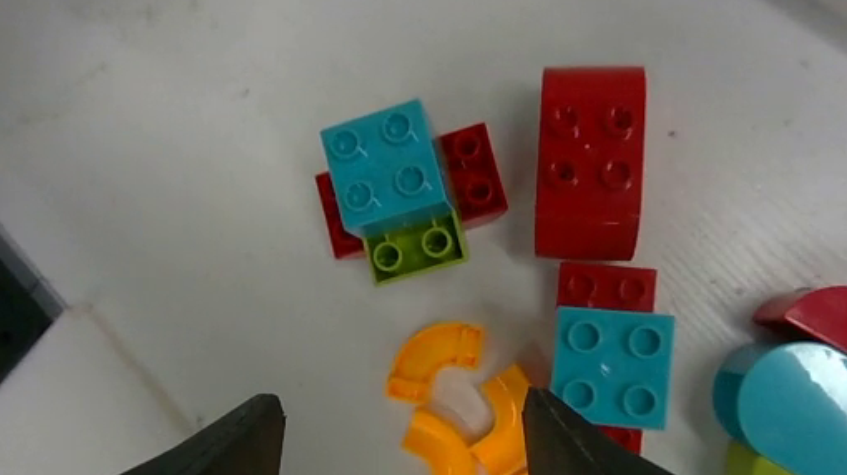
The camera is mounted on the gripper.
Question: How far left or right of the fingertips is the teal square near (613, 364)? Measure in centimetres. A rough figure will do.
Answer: Right: 6 centimetres.

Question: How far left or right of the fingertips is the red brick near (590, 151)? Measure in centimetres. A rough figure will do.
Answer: Right: 6 centimetres.

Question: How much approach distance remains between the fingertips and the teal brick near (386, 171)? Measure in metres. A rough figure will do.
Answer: 0.08 metres.

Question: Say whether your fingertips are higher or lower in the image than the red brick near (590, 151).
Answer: Lower.

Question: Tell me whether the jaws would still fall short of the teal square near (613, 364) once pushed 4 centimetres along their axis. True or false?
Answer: False.

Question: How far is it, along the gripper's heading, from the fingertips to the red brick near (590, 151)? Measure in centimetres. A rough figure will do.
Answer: 9 centimetres.

